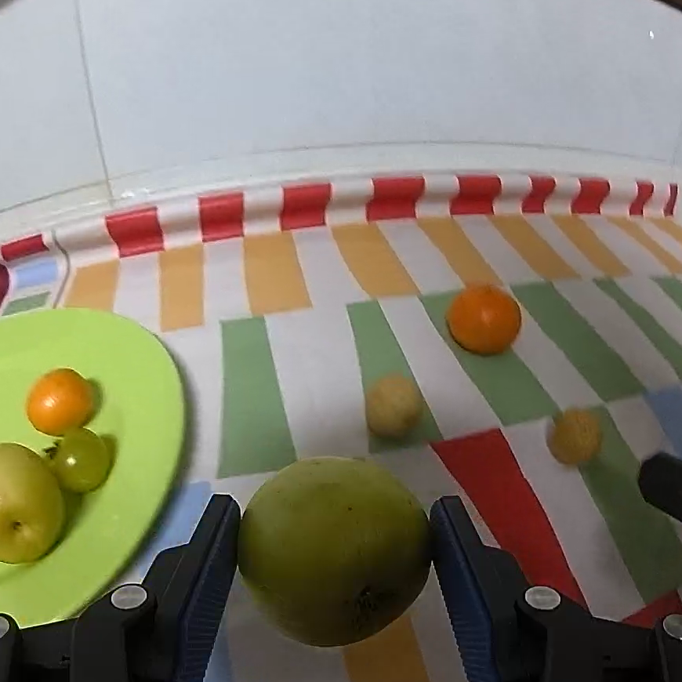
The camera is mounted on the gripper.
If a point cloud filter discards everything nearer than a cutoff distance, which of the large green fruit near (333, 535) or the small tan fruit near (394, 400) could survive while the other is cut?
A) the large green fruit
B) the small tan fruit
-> B)
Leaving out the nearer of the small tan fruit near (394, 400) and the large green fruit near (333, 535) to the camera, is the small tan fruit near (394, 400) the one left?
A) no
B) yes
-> B)
